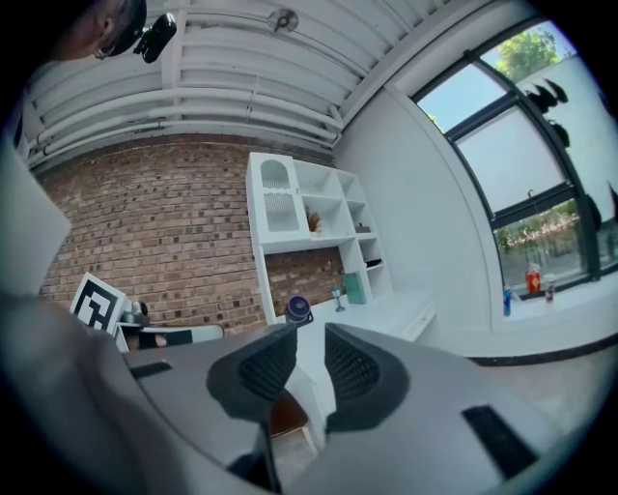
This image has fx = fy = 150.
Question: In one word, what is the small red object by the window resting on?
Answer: Windowsill

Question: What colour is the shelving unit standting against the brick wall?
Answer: The shelving unit is white.

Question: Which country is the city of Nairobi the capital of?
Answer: Nairobi is the capital of Kenya.

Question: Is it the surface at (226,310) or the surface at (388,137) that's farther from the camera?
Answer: The surface at (388,137)

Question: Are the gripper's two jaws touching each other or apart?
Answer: Apart

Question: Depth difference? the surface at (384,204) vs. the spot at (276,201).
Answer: 41.2 centimeters

